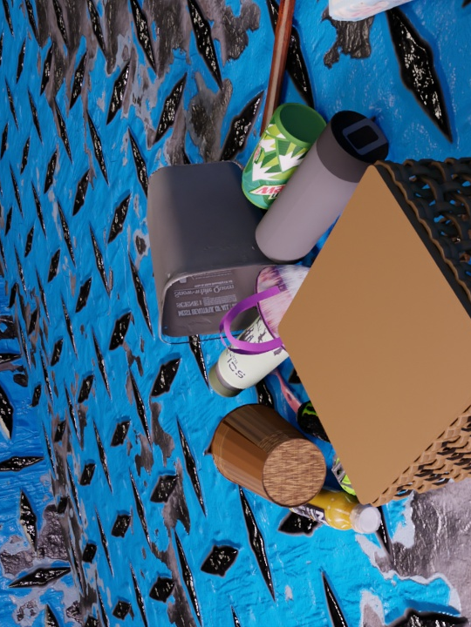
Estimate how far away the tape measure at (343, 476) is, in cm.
111.8
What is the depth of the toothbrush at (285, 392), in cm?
125.9
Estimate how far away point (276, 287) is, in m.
1.065
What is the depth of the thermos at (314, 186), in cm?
105.5
